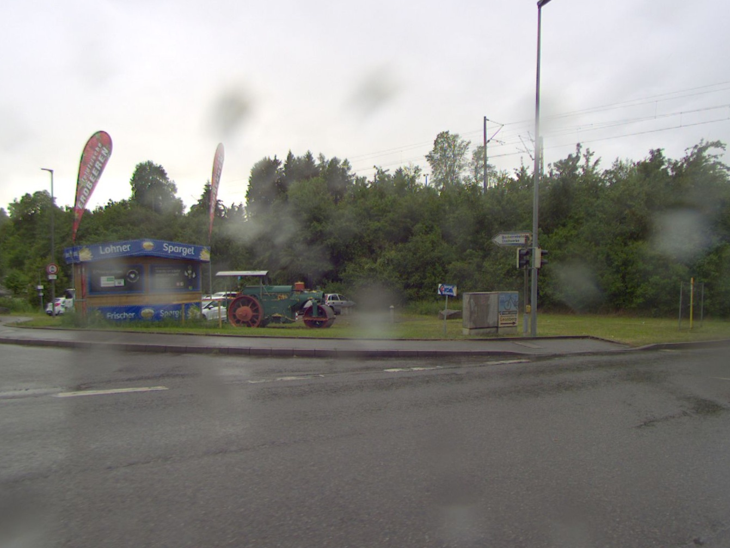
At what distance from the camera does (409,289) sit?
3728 cm

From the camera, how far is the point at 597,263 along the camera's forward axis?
32.5 m

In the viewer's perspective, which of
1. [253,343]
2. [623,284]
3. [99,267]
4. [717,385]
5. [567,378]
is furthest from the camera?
[623,284]

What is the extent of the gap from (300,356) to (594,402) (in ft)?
21.0

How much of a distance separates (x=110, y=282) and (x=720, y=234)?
1302 inches

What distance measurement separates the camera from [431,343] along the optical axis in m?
13.7

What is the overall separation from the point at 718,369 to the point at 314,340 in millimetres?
7899

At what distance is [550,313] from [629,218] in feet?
26.9

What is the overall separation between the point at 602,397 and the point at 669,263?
84.2ft

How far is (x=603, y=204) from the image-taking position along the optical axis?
3752 centimetres

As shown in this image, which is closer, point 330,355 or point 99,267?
point 330,355

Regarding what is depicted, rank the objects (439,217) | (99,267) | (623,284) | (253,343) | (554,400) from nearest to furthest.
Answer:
(554,400) < (253,343) < (99,267) < (623,284) < (439,217)

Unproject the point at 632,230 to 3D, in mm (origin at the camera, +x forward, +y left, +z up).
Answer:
(35550, -16644, 2565)

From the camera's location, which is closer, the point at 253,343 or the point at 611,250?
the point at 253,343

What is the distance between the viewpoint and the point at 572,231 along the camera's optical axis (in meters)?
37.3

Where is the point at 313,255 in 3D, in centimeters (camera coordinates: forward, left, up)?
(4308, 426, 140)

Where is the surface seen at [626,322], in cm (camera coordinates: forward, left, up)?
(2480, -1144, -208)

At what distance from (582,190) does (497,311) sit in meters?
26.4

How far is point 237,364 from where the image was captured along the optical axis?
34.3ft

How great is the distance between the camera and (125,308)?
17658 millimetres

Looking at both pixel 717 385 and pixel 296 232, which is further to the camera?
pixel 296 232

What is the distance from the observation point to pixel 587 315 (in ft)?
95.4

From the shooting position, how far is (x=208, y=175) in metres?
19.0
